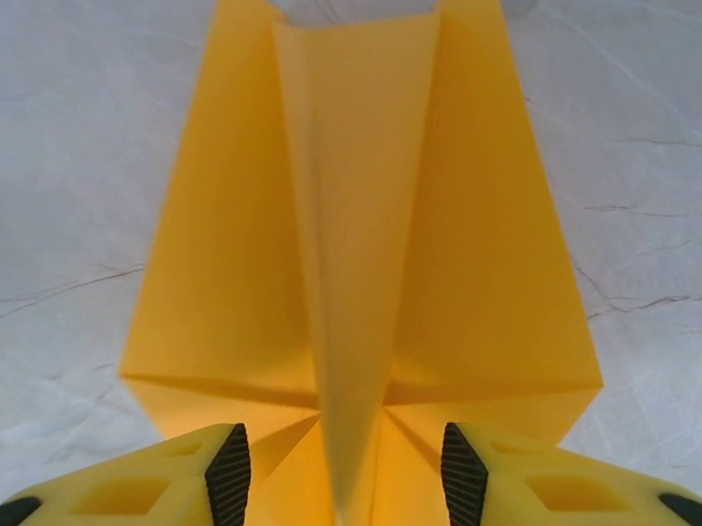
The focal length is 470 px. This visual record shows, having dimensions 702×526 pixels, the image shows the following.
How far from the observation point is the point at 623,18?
0.114 meters

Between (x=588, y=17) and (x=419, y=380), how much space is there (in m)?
0.101

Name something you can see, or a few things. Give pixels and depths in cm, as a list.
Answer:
- paper plane (355,222): 12.6 cm

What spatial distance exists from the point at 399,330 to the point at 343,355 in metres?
0.017

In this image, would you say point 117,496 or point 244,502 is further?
point 244,502

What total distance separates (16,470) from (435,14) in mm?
180

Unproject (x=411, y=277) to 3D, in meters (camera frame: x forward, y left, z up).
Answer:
(0.127, -0.016, -0.004)

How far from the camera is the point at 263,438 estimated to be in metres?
0.132

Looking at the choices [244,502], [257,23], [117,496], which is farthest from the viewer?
[257,23]

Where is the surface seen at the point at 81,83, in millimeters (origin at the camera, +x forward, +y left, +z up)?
(123, 72, 48)

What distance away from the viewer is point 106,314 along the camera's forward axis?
0.433ft

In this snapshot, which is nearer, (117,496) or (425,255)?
(117,496)

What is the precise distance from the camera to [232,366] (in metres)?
0.130

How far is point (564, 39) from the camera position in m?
0.115

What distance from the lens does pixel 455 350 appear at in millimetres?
128

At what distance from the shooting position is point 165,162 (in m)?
0.125

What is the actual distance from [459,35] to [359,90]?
0.091ft

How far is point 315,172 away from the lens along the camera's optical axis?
12.4cm
